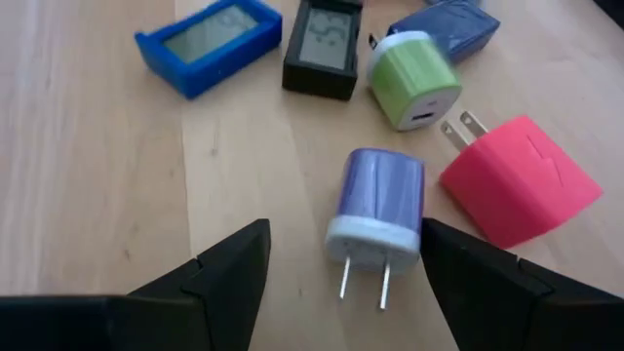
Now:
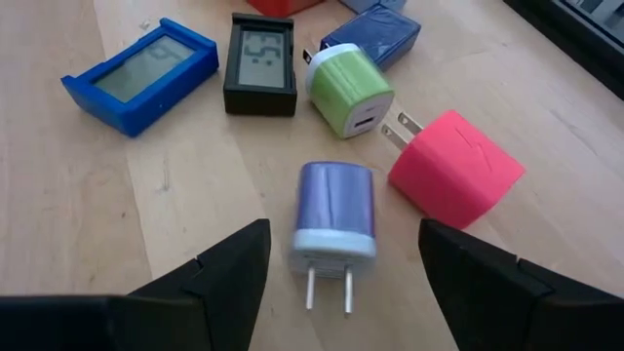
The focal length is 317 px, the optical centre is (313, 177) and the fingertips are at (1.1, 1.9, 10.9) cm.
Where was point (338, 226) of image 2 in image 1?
[381, 217]
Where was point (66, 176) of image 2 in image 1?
[126, 129]
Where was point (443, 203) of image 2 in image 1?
[499, 214]
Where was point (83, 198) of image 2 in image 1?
[138, 151]
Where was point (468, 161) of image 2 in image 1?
[536, 173]
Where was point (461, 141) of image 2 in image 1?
[531, 151]
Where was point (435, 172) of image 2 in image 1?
[495, 178]
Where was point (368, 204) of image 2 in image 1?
[416, 198]
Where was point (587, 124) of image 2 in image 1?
out of view
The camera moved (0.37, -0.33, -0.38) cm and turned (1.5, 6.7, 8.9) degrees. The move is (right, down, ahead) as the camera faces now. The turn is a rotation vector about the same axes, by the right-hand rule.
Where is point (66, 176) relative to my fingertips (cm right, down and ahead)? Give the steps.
In image 1: (126, 129)
Lens distortion: small
Corrected for the turn = (126, 129) rotated by (-1.5, -6.7, -8.9) degrees = (68, 169)
Disparity in y = 169 − 176 = -7 px, too small to triangulate
Depth ≈ 12.7 cm
Right of the camera = (x − centre x) × depth ÷ focal length = (66 − 313) × 12.7 ÷ 317 = -9.9 cm
Down from the camera = (y − centre y) × depth ÷ focal length = (176 − 177) × 12.7 ÷ 317 = 0.0 cm
Offset = (right, down, depth) − fingertips = (-9.9, 0.0, 12.7) − (1.1, 1.9, 10.9) = (-11.0, -1.9, 1.8) cm
Between the fingers? no
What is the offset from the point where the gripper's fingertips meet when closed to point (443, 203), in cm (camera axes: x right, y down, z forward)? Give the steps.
In image 1: (499, 214)
Lens distortion: small
Corrected for the turn = (499, 214) rotated by (-1.5, -6.7, -8.9) degrees = (456, 195)
Disparity in x = 456 − 443 = 13 px
Pixels from centre = 456 − 313 = 143 px
Depth = (focal length × move right − pixels from centre × move ahead) ÷ disparity = (317 × 0.37 − 143 × (-0.38)) ÷ 13 = (117.29 − (-54.34)) ÷ 13 = 171.63 ÷ 13 = 13.2 cm
Right of the camera = (x − centre x) × depth ÷ focal length = (443 − 313) × 13.2 ÷ 317 = 5.4 cm
Down from the camera = (y − centre y) × depth ÷ focal length = (203 − 177) × 13.2 ÷ 317 = 1.1 cm
Offset = (right, down, depth) − fingertips = (5.4, 1.1, 13.2) − (1.1, 1.9, 10.9) = (4.3, -0.8, 2.3) cm
Between the fingers? no
